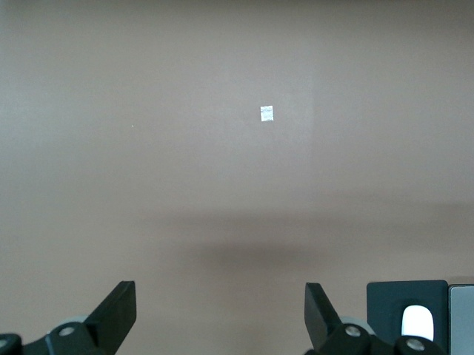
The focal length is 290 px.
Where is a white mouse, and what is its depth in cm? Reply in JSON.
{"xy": [418, 323], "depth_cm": 57.1}
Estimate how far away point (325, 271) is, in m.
0.59
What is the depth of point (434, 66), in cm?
54.0
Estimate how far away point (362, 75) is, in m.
0.55
